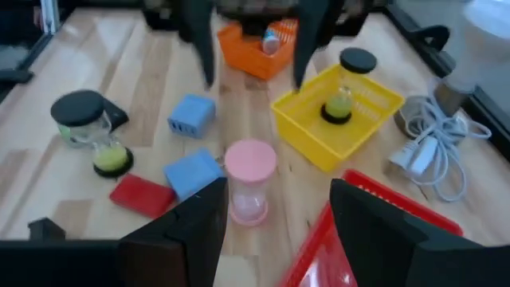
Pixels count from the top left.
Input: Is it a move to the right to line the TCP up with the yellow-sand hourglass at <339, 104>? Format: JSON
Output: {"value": true}
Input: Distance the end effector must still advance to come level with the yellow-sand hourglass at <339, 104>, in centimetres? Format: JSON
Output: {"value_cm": 27.1}
